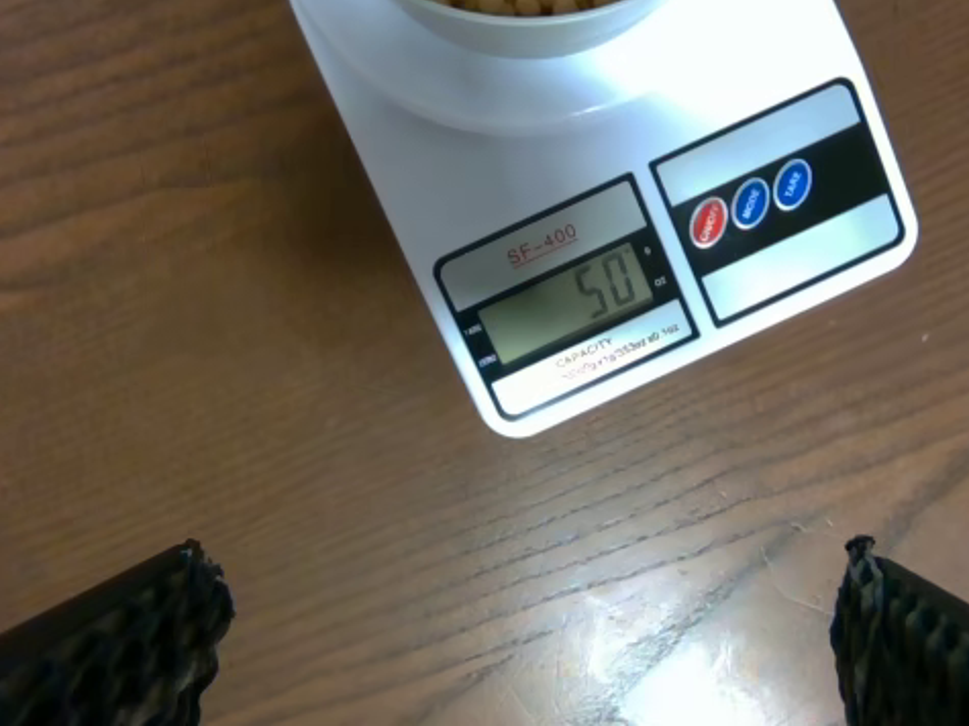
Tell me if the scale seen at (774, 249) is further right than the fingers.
Yes
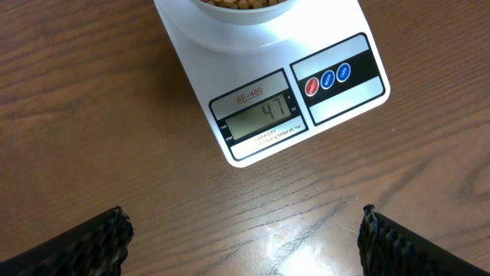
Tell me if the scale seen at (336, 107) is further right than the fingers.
Yes
